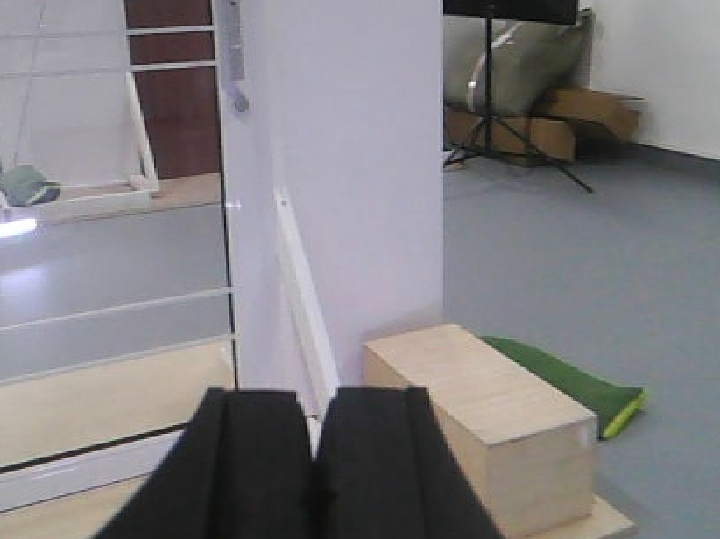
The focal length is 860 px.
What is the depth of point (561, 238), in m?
3.371
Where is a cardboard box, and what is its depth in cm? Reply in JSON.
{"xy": [521, 440], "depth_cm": 151.1}
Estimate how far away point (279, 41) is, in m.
1.730
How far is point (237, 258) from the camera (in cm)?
176.8
